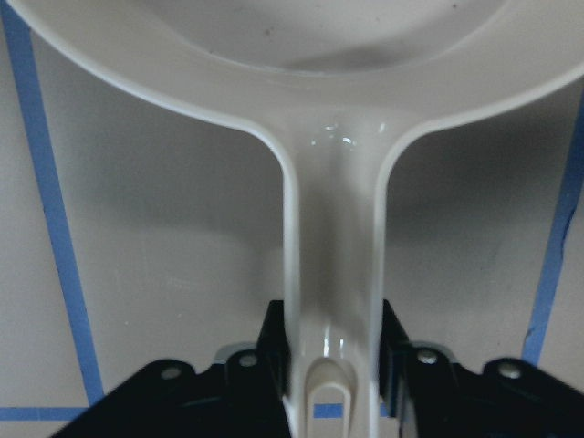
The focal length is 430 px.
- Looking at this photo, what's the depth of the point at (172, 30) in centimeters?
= 17.1
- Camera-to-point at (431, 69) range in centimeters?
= 17.8
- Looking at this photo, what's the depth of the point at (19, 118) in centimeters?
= 18.3
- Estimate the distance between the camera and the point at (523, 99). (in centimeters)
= 12.6
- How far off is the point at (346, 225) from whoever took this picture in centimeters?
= 16.6
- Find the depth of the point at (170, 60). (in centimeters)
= 16.8
